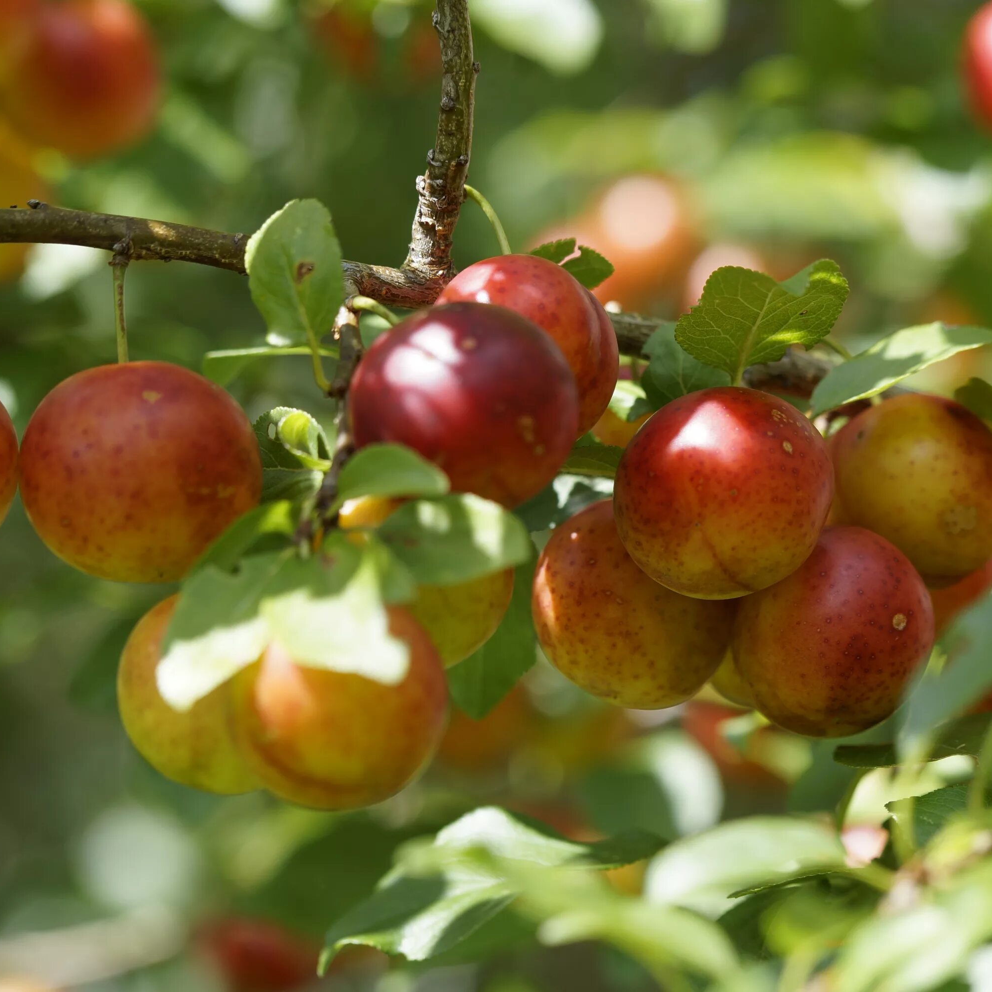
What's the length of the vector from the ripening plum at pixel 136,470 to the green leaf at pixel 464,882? Roughly 7.1 centimeters in a straight line.
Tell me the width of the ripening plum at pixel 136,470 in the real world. 2.7 centimeters, roughly.
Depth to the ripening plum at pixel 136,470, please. Estimated at 23.1 centimeters.
